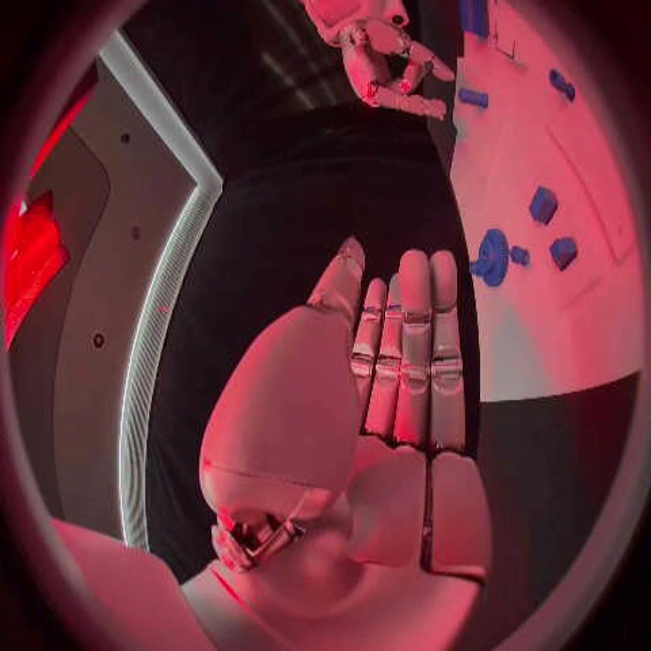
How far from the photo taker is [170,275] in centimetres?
86.1

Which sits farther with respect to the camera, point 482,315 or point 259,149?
point 259,149

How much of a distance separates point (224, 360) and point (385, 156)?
3.415 ft

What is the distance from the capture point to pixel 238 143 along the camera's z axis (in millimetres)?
944

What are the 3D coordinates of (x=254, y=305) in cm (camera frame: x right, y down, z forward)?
(-28.7, -5.5, 68.1)

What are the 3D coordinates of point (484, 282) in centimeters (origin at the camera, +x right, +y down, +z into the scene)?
(20.7, -4.2, 18.2)

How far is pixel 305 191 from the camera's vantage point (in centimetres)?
78.1

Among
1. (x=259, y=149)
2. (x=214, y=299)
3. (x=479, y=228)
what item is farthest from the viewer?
(x=259, y=149)

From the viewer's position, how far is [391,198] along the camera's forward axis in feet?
2.089

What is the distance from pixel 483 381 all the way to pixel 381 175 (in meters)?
0.769

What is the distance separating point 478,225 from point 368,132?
0.966m

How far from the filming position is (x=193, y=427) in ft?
2.103

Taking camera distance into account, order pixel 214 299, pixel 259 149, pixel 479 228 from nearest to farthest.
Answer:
pixel 479 228 < pixel 214 299 < pixel 259 149

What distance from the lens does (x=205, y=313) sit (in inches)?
30.41

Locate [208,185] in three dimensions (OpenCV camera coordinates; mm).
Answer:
(-863, -803, 1011)

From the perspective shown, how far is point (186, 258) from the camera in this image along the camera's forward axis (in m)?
0.935

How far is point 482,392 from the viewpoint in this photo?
0.192 meters

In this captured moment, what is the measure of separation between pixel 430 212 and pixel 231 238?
96.4 cm

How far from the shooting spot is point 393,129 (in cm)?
76.6

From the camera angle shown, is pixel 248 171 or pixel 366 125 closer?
pixel 366 125

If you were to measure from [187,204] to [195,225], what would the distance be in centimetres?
14.4

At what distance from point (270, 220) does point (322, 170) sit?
0.333m

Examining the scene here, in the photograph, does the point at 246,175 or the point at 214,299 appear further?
the point at 246,175
